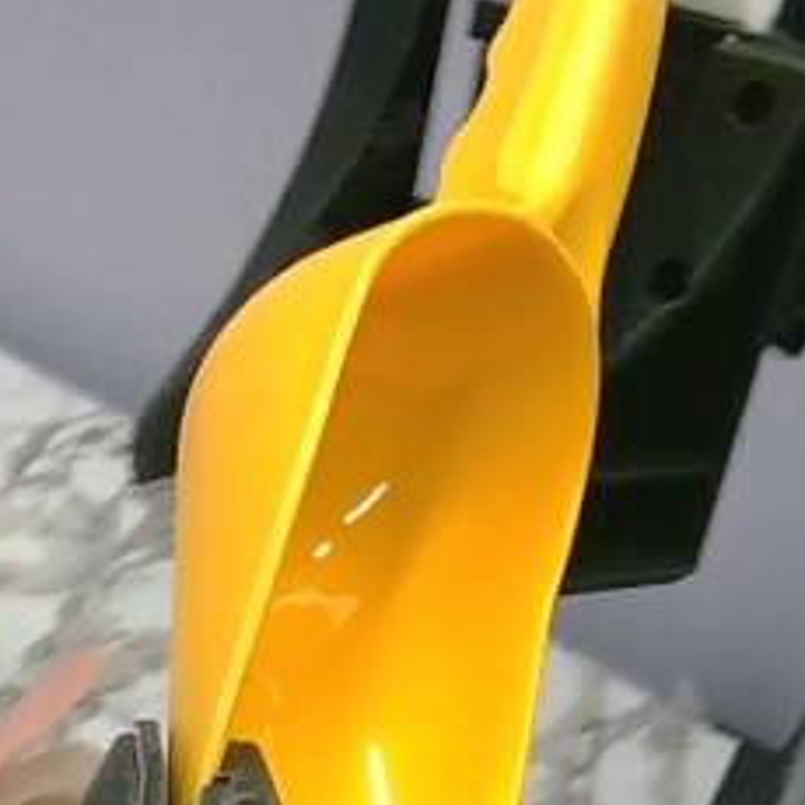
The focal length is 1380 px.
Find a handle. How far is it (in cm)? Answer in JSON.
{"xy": [544, 145], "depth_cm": 19.9}
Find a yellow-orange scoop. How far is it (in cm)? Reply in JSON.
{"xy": [390, 425], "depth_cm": 19.3}
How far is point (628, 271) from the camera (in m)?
0.247
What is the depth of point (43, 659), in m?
0.765
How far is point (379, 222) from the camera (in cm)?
29.8
